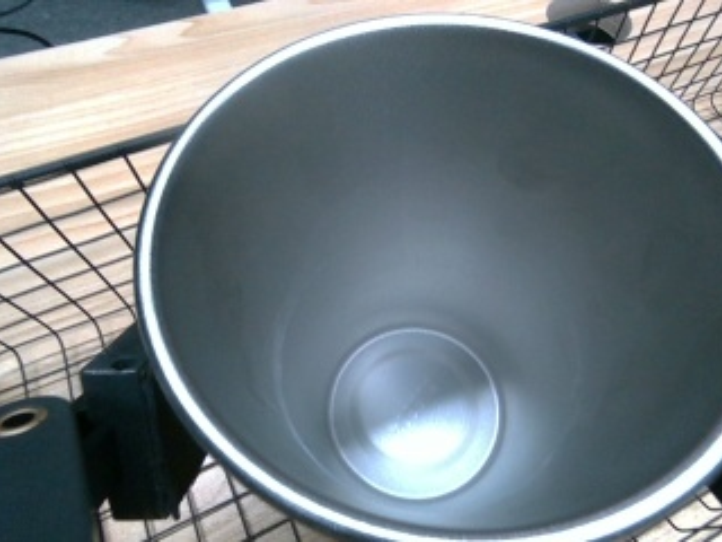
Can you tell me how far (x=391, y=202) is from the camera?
10.4 centimetres

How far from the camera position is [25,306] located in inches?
7.33

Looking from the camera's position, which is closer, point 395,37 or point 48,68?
point 395,37

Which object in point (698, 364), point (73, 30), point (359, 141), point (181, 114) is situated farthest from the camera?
point (73, 30)

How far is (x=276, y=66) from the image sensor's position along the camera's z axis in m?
0.075

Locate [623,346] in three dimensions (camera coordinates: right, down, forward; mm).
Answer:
(46, 13, 84)

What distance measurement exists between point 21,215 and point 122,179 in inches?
1.66

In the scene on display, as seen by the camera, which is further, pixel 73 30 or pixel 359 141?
pixel 73 30

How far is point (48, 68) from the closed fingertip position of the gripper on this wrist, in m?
0.251

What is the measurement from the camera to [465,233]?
109mm

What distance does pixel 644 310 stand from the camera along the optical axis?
79 millimetres

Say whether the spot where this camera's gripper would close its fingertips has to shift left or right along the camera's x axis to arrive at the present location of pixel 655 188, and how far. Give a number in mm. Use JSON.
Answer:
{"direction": "right", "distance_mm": 32}

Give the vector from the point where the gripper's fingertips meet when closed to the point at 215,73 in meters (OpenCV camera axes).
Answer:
(-0.089, -0.109, 0.141)

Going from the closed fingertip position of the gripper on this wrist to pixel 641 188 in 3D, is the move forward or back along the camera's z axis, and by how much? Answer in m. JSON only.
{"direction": "back", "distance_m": 0.036}

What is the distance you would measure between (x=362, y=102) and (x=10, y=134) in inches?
8.73

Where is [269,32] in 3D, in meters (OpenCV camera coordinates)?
(-0.050, -0.131, 0.272)

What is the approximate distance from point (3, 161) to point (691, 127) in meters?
0.261

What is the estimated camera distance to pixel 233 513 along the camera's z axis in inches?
5.95

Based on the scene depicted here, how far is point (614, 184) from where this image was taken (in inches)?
3.20

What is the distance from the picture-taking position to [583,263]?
0.093m

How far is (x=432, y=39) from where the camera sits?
0.260 feet

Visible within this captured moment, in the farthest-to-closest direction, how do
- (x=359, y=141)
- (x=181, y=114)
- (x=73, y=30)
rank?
(x=73, y=30) > (x=181, y=114) > (x=359, y=141)

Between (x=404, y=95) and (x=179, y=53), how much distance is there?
0.221 metres

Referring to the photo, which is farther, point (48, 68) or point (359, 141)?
point (48, 68)

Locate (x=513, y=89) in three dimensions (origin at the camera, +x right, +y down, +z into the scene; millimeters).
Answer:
(26, -31, 83)
